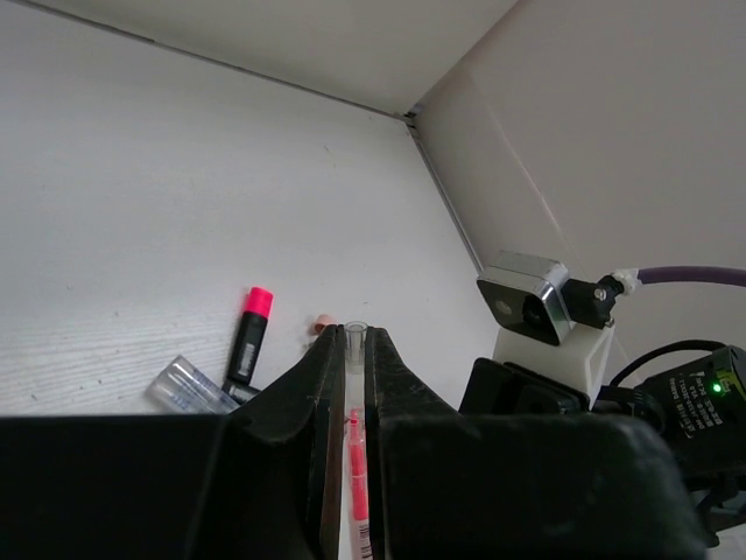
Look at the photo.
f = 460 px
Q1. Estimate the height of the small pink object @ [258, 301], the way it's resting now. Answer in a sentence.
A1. It's 0.016 metres tall.

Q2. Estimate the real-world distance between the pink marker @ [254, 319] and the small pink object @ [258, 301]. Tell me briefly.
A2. Around 0.022 metres, point to point.

